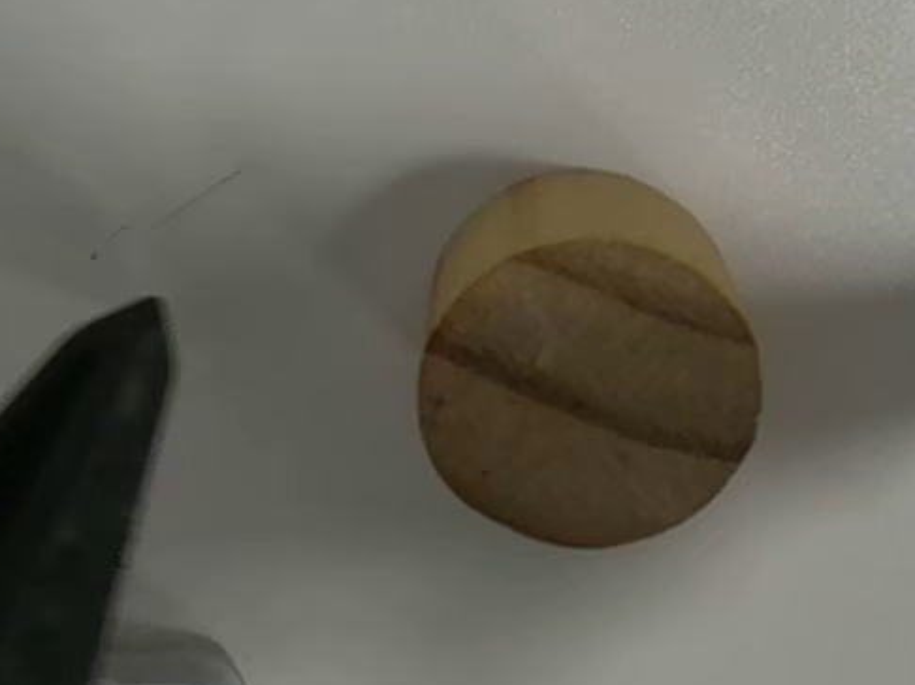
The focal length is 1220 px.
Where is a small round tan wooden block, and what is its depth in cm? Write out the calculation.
Position in the image: (592, 371)
Opposite edges: (425, 335), (759, 384)
Apparent size = sqrt((759 - 425)^2 + (384 - 335)^2) = 338 px
Real size: about 3.1 cm
Distance = focal length * real size / apparent size = 1220 * 3.1 / 338 = 11.2 cm
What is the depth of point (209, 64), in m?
0.121
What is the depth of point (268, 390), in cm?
13.6
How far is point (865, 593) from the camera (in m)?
0.146
